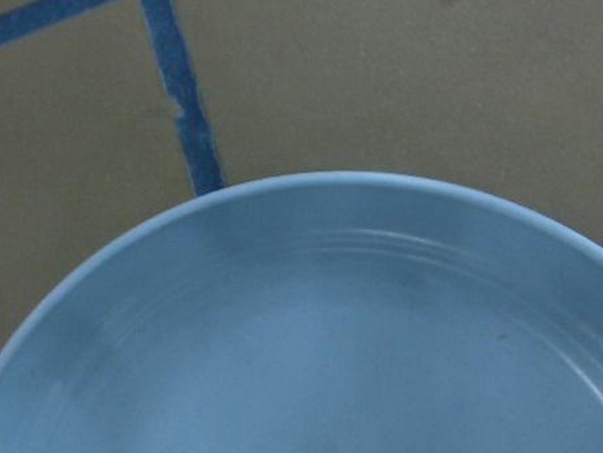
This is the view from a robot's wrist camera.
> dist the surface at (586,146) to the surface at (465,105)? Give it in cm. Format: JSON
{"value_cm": 3.3}
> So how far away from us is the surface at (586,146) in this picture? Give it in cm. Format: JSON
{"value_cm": 16.6}
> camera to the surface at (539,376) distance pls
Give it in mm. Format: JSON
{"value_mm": 154}
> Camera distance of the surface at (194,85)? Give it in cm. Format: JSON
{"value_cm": 18.4}
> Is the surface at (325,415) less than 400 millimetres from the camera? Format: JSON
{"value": true}
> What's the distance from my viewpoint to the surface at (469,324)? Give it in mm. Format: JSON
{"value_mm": 157}
